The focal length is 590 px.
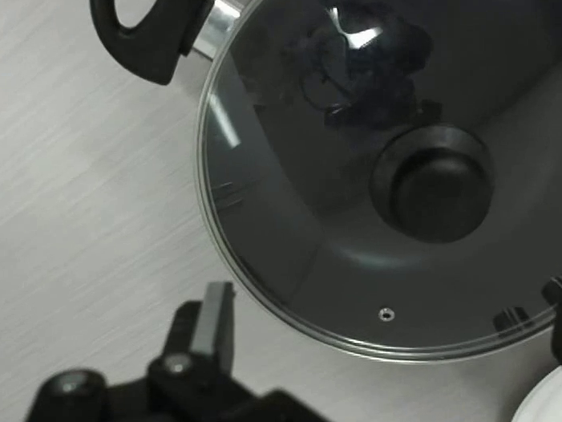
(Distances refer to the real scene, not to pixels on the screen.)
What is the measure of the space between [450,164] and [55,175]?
0.322 meters

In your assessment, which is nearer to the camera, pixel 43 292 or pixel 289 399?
pixel 289 399

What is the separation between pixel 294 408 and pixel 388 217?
0.678 ft

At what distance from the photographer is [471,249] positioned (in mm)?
410

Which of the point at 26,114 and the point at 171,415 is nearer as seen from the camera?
the point at 171,415

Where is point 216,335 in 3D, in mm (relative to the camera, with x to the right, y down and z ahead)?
(-14, 27, 128)

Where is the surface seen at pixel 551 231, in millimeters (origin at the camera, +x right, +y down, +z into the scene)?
(173, 13, 376)

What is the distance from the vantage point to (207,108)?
0.325 meters

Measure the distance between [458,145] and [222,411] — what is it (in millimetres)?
213

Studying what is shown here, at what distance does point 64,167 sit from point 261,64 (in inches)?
8.37

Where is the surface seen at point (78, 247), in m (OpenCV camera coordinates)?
(-0.169, 0.031, 0.491)

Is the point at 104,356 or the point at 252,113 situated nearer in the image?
the point at 252,113

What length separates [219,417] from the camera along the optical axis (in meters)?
0.095

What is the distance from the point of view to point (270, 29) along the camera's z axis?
1.031 feet

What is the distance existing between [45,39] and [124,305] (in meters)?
0.223

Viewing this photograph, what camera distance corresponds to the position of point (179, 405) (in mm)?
103

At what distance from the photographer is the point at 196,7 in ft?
1.001

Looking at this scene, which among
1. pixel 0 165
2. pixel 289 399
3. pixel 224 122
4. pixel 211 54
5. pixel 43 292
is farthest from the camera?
pixel 43 292

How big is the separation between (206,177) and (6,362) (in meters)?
0.340

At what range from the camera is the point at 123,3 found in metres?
0.413

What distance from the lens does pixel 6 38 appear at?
42.8 cm

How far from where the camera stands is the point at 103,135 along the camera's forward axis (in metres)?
0.451

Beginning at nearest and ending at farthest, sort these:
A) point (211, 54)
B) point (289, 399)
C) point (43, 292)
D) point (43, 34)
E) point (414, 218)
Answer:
point (289, 399)
point (414, 218)
point (211, 54)
point (43, 34)
point (43, 292)
